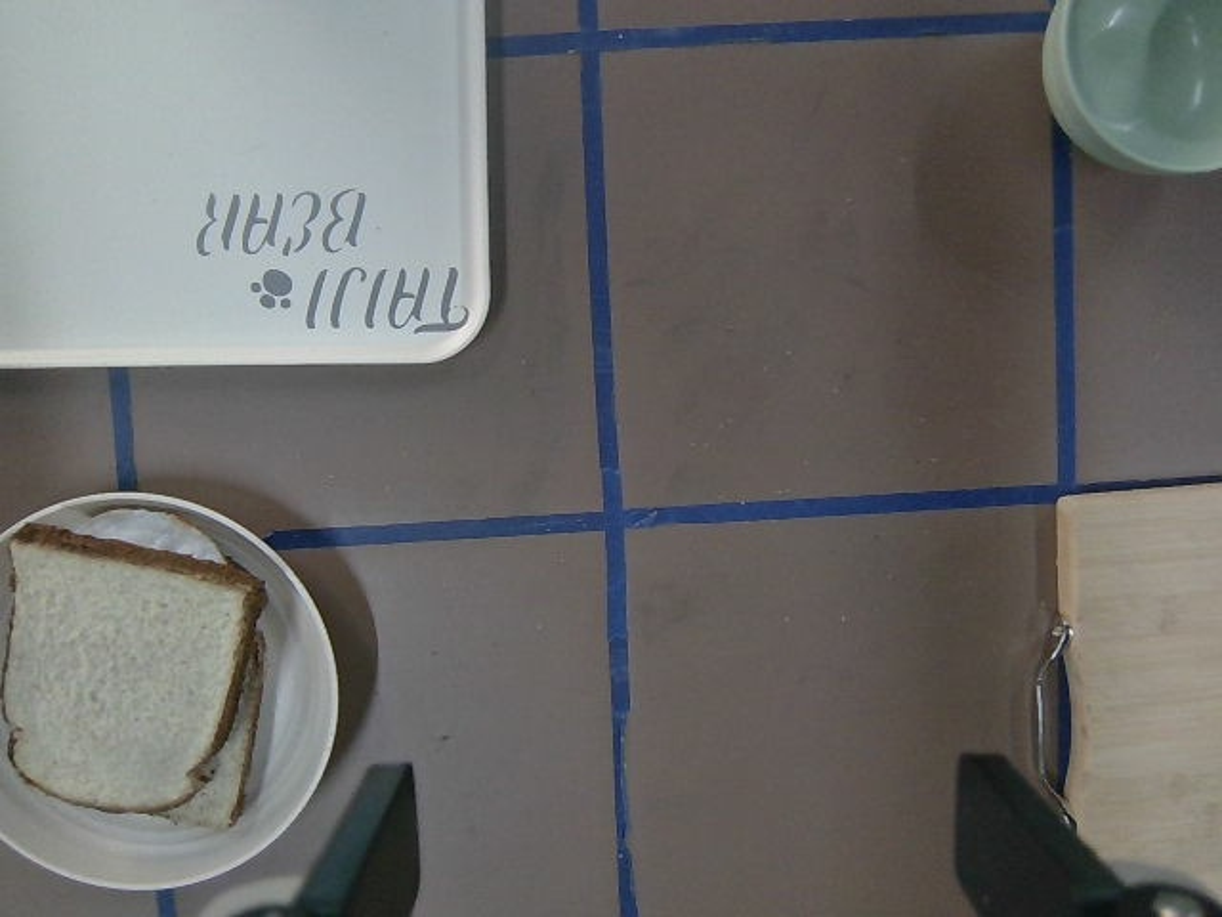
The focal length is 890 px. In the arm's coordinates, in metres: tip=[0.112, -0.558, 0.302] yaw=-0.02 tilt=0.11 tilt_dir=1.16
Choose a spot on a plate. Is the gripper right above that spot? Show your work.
Plate: at (117, 851)
Where the gripper would land: (617, 563)
Error right in the image: about -0.260 m
Error up in the image: about -0.142 m
Image right, in the arm's axes = (cos(yaw), sin(yaw)) = (cos(-0.02), sin(-0.02)) = (1.000, -0.020)
Image up, in the arm's axes = (-sin(yaw), cos(yaw)) = (0.020, 1.000)
Move = error right * image right + error up * image up = -0.260 * (1.000, -0.020) + (-0.142) * (0.020, 1.000) = (-0.263, -0.137) m
New position = tip + move = (0.112, -0.558) + (-0.263, -0.137) = (-0.151, -0.695) m
Distance to move = sqrt((-0.263)^2 + (-0.137)^2) = 0.297 m
Lined up (within 0.02 m)? 0.297 >= 0.02, so no
